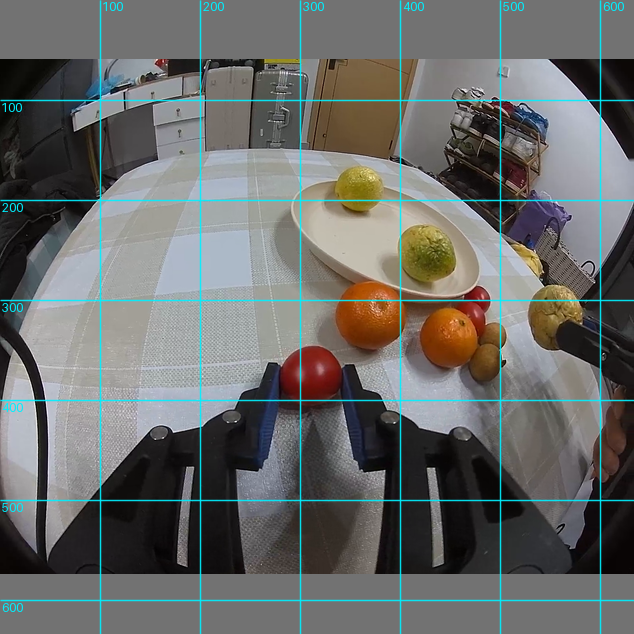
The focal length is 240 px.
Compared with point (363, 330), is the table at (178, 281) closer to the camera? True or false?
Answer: false
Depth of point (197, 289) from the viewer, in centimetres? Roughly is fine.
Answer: 18 centimetres
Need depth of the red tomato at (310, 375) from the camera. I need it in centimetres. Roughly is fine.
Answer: 10 centimetres
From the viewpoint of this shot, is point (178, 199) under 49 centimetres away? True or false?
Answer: true
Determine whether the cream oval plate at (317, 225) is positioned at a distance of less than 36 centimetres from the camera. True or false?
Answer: true
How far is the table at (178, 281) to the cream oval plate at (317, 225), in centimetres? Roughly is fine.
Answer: 15 centimetres
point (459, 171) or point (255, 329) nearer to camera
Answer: point (255, 329)
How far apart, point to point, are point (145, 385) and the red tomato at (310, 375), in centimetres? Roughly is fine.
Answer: 11 centimetres
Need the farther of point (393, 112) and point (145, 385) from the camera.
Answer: point (393, 112)
